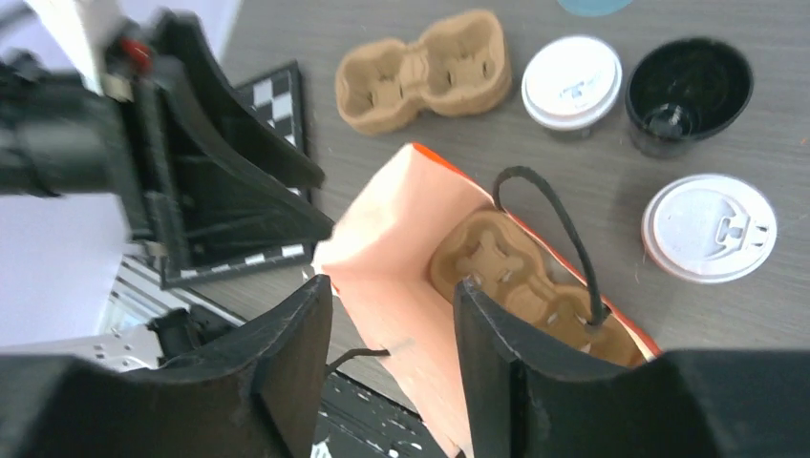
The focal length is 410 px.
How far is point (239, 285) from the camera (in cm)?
65.0
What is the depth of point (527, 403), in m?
0.063
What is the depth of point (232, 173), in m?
0.193
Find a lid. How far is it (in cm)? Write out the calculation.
Position in the image: (710, 218)
Edges: (709, 175), (709, 282)
Apparent size = 282 - 175 = 107 px
Physical size ~ 8.7 cm
Depth = focal length * physical size / apparent size = 410 * 8.7 / 107 = 33.3 cm
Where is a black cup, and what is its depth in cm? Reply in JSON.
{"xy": [690, 86], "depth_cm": 39.1}
